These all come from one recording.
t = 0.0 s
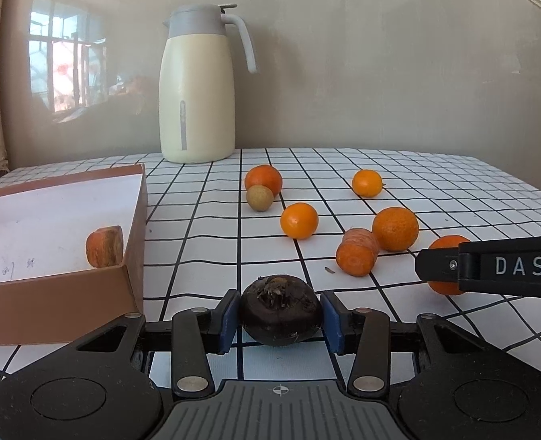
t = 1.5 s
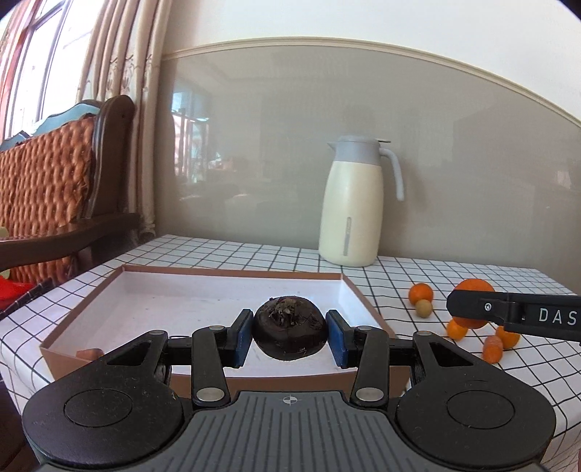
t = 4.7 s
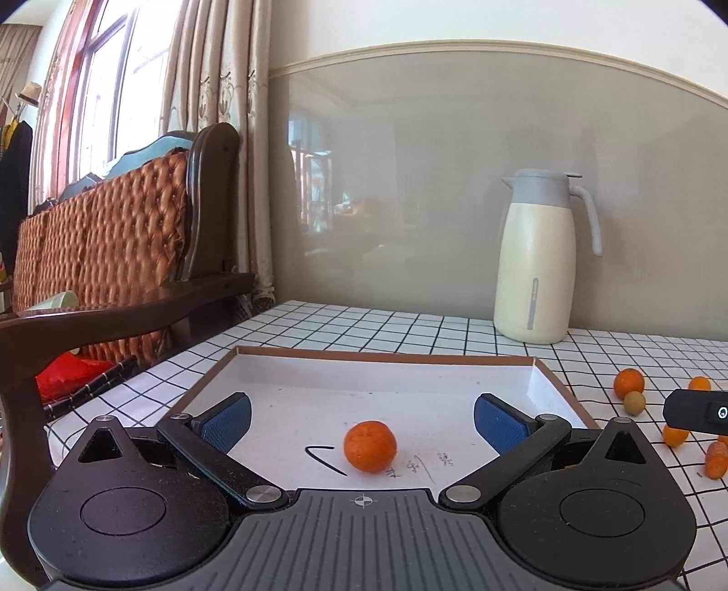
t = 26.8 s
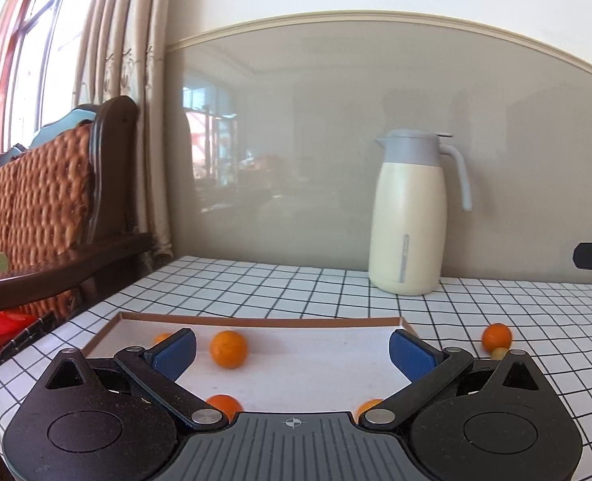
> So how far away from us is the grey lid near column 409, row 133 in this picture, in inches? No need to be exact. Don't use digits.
sixteen inches
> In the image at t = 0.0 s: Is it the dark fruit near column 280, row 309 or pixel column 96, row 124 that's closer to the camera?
the dark fruit near column 280, row 309
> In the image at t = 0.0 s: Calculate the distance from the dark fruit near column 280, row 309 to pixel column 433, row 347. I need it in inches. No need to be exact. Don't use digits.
three inches
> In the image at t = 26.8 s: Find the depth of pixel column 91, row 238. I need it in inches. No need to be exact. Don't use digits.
twenty inches
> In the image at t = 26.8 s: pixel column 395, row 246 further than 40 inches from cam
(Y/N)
N
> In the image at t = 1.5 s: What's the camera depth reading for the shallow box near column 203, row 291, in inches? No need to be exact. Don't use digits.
fifteen inches
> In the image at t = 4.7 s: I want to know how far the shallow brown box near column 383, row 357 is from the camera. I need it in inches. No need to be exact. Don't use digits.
fourteen inches
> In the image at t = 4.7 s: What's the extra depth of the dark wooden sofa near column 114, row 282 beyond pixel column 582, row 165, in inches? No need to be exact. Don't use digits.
six inches
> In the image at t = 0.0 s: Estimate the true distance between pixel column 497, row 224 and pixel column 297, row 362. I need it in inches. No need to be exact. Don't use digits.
twelve inches
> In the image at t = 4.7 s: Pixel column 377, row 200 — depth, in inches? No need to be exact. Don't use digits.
twenty-six inches
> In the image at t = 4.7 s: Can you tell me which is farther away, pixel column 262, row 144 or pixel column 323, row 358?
pixel column 262, row 144
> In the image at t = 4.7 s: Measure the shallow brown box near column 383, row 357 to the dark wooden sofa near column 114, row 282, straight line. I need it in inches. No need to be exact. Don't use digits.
twenty-seven inches
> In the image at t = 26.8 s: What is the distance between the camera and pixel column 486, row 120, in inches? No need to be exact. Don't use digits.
nineteen inches
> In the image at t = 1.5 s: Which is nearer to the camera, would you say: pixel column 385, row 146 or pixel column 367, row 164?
pixel column 367, row 164
